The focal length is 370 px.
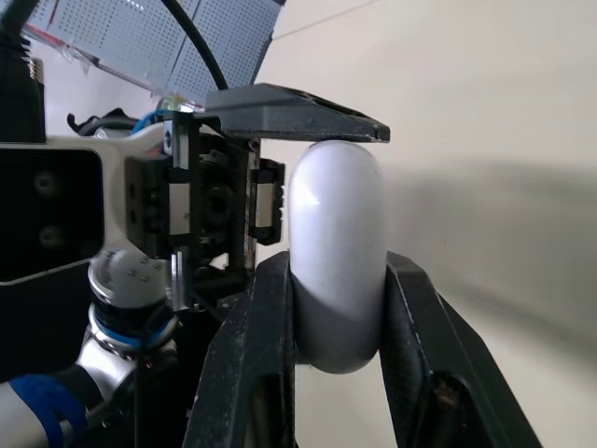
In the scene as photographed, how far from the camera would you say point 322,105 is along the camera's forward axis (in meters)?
0.090

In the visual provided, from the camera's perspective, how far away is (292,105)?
0.093m

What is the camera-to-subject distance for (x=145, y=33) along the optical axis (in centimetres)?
107.0

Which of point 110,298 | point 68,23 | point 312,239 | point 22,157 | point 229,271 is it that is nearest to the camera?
point 312,239

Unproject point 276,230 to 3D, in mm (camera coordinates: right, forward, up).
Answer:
(-10, 154, -2)

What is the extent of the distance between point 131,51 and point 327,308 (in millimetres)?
1240

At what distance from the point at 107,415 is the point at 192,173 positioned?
0.787 ft

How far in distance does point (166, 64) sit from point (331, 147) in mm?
1213

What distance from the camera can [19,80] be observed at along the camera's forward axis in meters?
0.118

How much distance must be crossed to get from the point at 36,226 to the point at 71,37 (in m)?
1.186

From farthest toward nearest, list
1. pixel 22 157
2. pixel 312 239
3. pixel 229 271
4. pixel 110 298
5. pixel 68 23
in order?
pixel 68 23
pixel 110 298
pixel 229 271
pixel 22 157
pixel 312 239

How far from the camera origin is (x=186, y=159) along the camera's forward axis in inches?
5.03

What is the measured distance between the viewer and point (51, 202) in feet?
0.401

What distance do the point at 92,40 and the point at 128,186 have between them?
3.817 ft

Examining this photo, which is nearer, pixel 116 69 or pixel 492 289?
pixel 492 289

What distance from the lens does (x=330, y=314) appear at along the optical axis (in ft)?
0.239

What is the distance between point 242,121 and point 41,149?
6.6 cm

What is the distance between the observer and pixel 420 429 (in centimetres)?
6.3

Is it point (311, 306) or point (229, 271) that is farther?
point (229, 271)

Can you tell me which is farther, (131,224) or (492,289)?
(492,289)

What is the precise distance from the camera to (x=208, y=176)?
0.447ft

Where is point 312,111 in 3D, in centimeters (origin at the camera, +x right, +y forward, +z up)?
(0.3, 8.9, 2.8)

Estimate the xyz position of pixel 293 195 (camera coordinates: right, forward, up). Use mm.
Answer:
(-1, 77, 6)
